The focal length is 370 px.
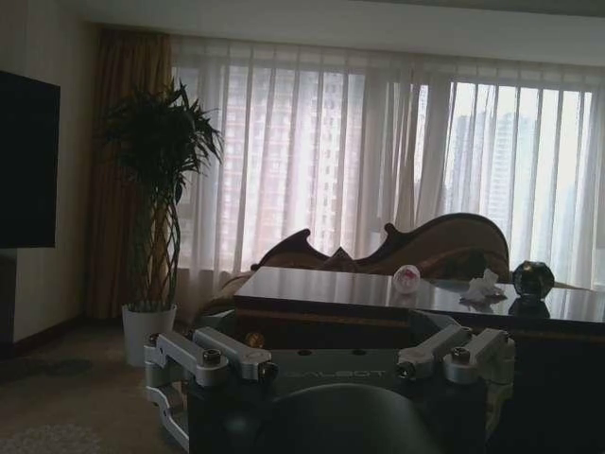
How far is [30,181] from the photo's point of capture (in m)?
2.041

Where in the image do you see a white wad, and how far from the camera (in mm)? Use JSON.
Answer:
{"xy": [480, 288], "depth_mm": 998}

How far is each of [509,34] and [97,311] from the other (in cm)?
351.0

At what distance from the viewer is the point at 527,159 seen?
299.9 centimetres

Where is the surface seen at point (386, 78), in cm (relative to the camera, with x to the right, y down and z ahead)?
(66.9, -121.9, 297.6)

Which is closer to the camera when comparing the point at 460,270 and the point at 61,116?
the point at 460,270

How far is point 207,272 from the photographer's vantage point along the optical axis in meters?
3.058

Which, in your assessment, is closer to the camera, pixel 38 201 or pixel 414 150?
pixel 38 201

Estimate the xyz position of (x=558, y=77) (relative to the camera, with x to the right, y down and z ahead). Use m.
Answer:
(2.068, -1.233, 2.976)

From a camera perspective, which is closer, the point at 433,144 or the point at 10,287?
the point at 10,287

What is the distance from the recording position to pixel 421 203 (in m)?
3.030

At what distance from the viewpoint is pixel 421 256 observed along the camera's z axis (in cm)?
234.7

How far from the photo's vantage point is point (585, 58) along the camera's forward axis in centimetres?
265.0

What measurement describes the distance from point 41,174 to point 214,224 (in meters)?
1.250

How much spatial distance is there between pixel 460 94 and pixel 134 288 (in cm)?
283.6

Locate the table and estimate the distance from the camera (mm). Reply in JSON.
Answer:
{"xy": [359, 291], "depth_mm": 908}

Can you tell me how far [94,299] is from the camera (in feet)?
9.391

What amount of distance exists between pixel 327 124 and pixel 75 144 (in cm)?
188.5

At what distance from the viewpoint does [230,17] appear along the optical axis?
244.7 cm
